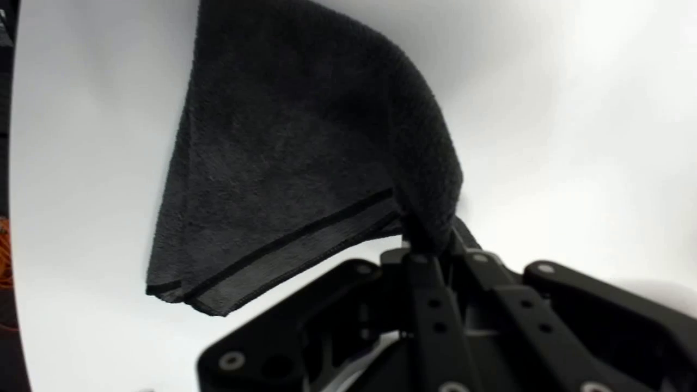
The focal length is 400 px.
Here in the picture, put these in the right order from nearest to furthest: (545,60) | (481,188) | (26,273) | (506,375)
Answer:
(506,375) < (545,60) < (481,188) < (26,273)

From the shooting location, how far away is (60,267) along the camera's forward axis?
0.906 feet

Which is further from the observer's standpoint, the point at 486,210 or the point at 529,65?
the point at 486,210

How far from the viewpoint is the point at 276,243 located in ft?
0.811

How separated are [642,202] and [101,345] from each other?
0.383 meters

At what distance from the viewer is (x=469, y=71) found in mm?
208

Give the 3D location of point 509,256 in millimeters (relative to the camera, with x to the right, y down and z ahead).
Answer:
(101, 38, 253)

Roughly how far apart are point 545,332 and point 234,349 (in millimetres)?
67

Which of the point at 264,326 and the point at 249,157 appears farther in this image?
the point at 249,157

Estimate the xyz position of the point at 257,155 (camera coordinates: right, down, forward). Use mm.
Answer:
(-53, -24, 227)

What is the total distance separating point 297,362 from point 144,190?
8.05 inches

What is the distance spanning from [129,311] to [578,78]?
1.059 feet

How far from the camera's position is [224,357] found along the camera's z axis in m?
0.086

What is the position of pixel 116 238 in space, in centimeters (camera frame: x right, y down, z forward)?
(-15.4, 2.7, 26.3)

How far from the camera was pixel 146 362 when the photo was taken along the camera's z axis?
30.9 cm

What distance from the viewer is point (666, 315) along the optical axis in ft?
0.308

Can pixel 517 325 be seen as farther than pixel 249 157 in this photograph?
No

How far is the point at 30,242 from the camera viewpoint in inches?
10.58

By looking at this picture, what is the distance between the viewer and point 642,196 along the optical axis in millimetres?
232

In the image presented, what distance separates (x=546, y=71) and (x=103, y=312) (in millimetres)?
329

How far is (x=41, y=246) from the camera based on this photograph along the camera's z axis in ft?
0.885

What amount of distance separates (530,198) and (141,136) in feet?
0.755

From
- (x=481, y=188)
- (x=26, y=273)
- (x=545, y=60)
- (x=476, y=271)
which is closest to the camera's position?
(x=476, y=271)
